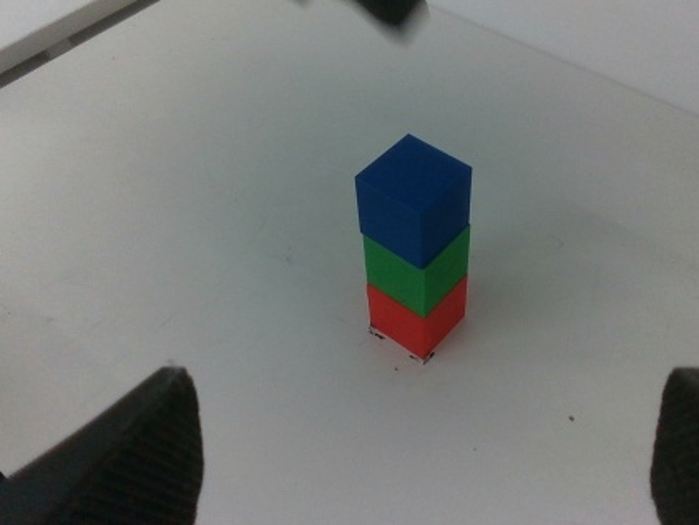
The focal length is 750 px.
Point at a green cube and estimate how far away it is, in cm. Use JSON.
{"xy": [417, 286], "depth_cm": 46.7}
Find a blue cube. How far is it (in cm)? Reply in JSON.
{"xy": [414, 185], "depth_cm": 43.0}
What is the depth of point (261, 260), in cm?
58.5
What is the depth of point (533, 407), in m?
0.494
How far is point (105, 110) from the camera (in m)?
0.713
